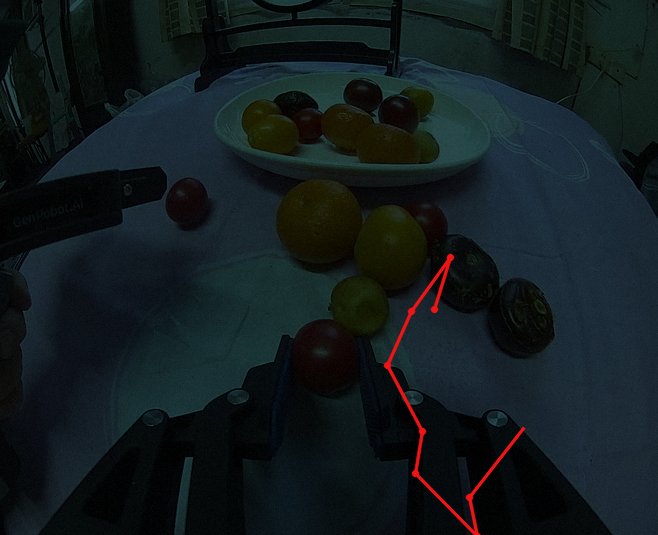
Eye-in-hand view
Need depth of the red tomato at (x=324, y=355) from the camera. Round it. 0.11 m
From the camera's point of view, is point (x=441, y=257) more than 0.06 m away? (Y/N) Y
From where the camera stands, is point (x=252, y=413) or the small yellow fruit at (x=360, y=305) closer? point (x=252, y=413)
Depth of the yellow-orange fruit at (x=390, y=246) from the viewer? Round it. 0.13 m
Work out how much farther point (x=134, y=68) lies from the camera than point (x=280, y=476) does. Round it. 0.88 m
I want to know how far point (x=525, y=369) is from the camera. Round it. 0.12 m
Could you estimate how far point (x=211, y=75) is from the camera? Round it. 0.43 m
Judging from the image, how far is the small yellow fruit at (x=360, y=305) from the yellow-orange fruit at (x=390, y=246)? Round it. 0.03 m
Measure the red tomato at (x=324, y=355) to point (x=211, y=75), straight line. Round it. 0.57 m
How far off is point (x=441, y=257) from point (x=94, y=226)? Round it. 0.15 m
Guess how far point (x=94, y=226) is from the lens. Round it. 0.07 m
